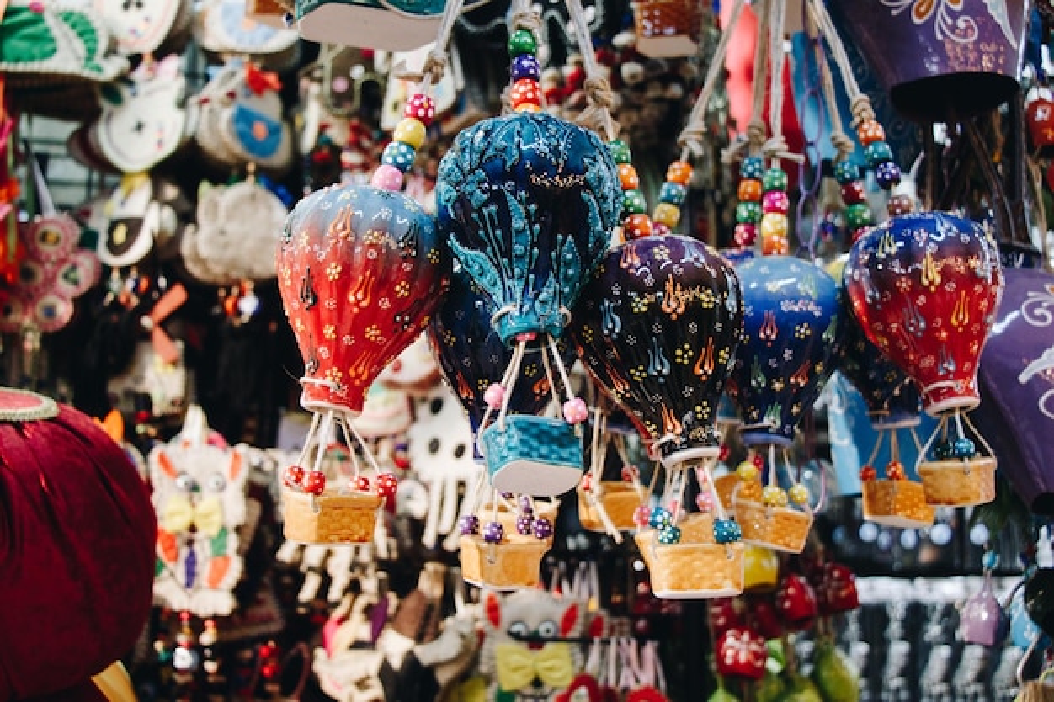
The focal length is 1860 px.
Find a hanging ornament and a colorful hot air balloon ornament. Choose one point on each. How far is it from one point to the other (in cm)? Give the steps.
Hanging ornament: at (527, 256), depth ≈ 79.9 cm
Colorful hot air balloon ornament: at (356, 320), depth ≈ 82.0 cm
Difference in the image plane ≈ 8.1 cm
Depth difference = 82.0 - 79.9 = 2.1 cm
Total distance = √(difference in the image plane² + depth difference²) = √(8.1² + 2.1²) = 8.4 cm
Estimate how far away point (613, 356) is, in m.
0.838
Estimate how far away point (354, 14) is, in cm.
91.1
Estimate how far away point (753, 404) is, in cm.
94.9
